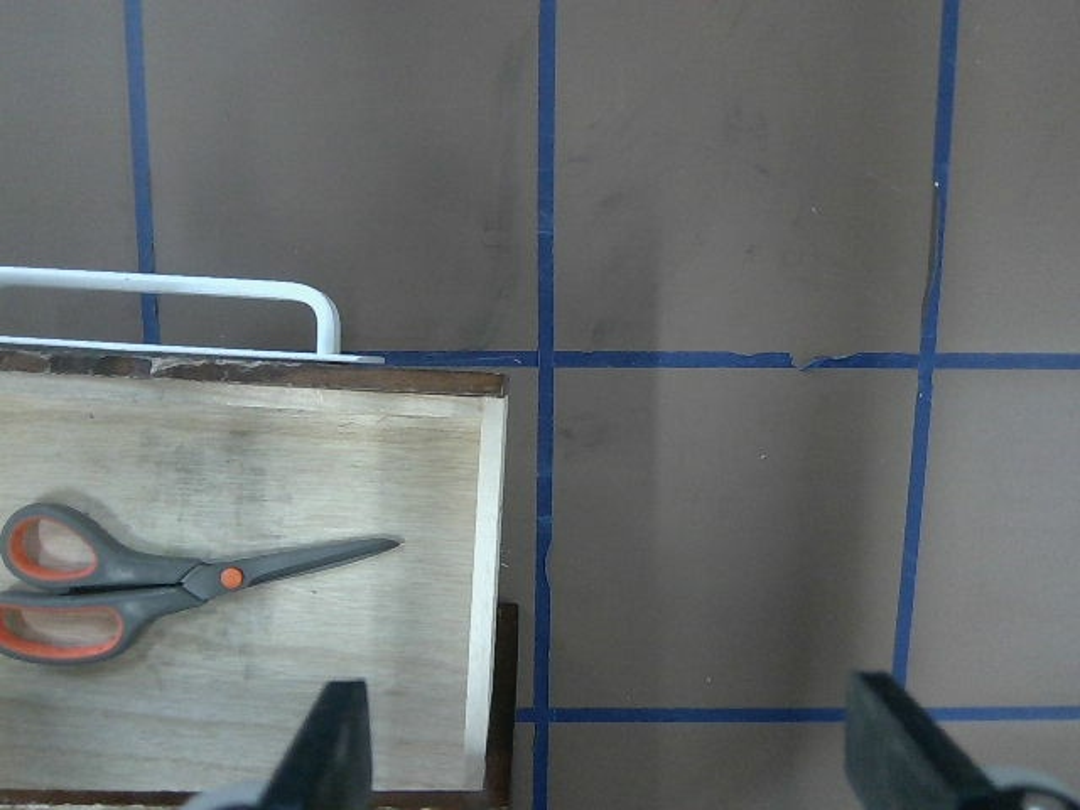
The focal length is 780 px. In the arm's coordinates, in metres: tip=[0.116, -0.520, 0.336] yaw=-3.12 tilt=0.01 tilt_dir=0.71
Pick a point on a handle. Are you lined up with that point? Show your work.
Handle: at (46, 628)
Going straight down, the gripper lands at: (567, 445)
Offset right in the image ≈ -0.250 m
Offset up in the image ≈ -0.064 m
Image right, in the arm's axes = (cos(yaw), sin(yaw)) = (cos(-3.12), sin(-3.12)) = (-1.000, -0.022)
Image up, in the arm's axes = (-sin(yaw), cos(yaw)) = (0.022, -1.000)
Move = offset right × image right + offset up × image up = -0.250 × (-1.000, -0.022) + (-0.064) × (0.022, -1.000) = (0.249, 0.070) m
Goal = tip + move = (0.116, -0.520) + (0.249, 0.070) = (0.365, -0.450) m
Distance to move = √(0.249² + 0.070²) = 0.259 m
Lined up (within 0.02 m)? 0.259 ≥ 0.02, so no
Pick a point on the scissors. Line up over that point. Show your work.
Scissors: at (110, 589)
Going straight down, the gripper lands at: (567, 445)
Offset right in the image ≈ -0.219 m
Offset up in the image ≈ -0.045 m
Image right, in the arm's axes = (cos(yaw), sin(yaw)) = (cos(-3.12), sin(-3.12)) = (-1.000, -0.022)
Image up, in the arm's axes = (-sin(yaw), cos(yaw)) = (0.022, -1.000)
Move = offset right × image right + offset up × image up = -0.219 × (-1.000, -0.022) + (-0.045) × (0.022, -1.000) = (0.218, 0.050) m
Goal = tip + move = (0.116, -0.520) + (0.218, 0.050) = (0.334, -0.470) m
Distance to move = √(0.218² + 0.050²) = 0.224 m
Lined up before moving (within 0.02 m)? 0.224 ≥ 0.02, so no
